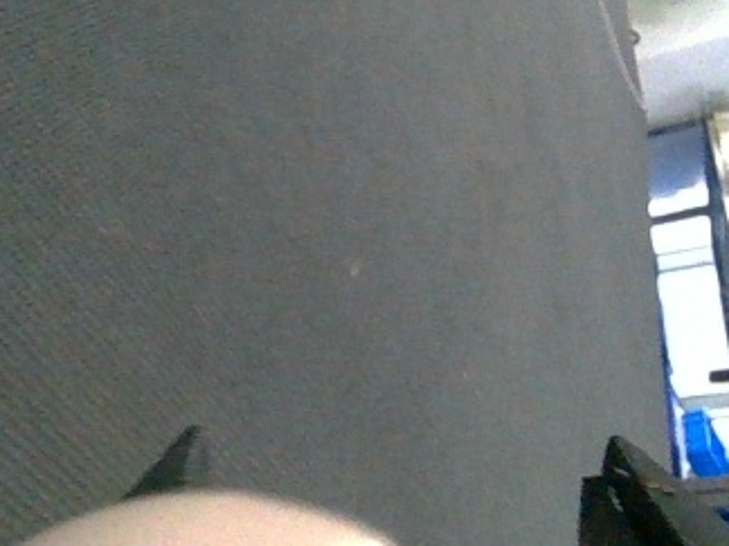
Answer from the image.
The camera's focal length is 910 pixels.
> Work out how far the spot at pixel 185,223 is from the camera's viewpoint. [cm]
21.7 centimeters
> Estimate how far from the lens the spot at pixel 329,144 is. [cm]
31.0 centimeters
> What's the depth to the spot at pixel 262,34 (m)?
0.279 meters
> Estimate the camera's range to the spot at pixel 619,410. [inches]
28.0 inches
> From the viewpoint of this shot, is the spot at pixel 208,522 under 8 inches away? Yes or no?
Yes
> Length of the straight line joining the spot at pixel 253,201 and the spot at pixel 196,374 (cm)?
6.0 centimeters
